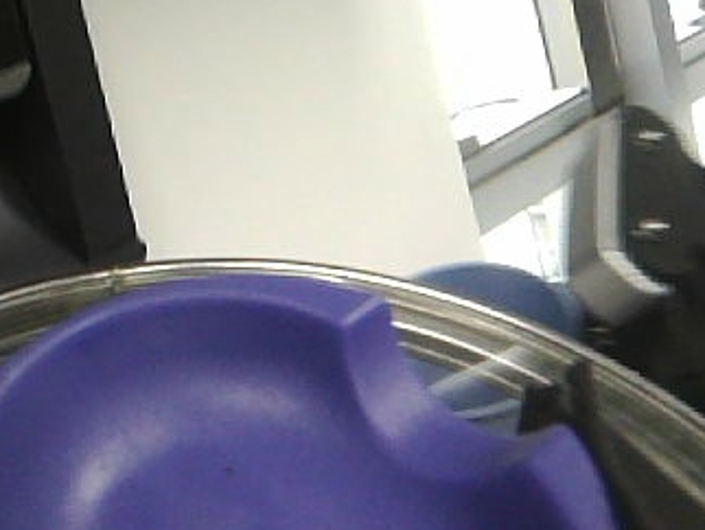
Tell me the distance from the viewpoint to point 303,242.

approx. 0.732 metres

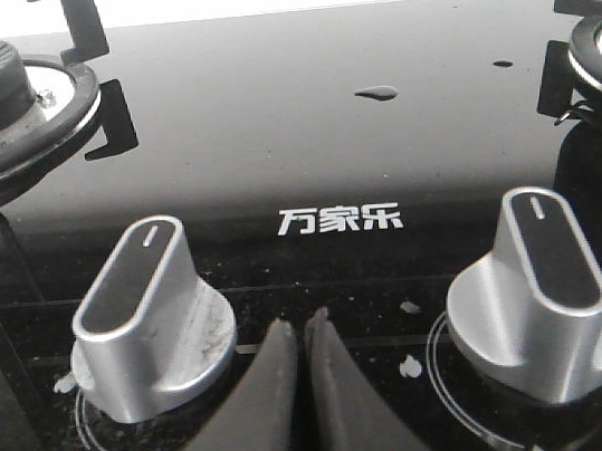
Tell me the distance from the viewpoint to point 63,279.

approx. 0.201 metres

